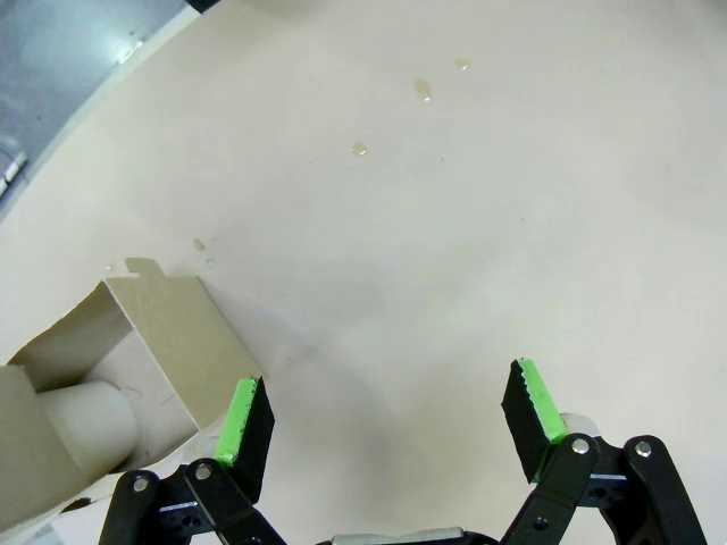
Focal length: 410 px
| point (135, 413) range from camera | 255 mm |
| point (333, 522) range from camera | 232 mm |
| point (521, 84) camera distance | 267 mm |
| measured depth of point (557, 207) | 254 mm |
| point (658, 320) depth (from camera) | 240 mm |
| point (275, 327) observed depth | 251 mm |
| point (658, 320) / point (521, 84) distance | 201 mm |
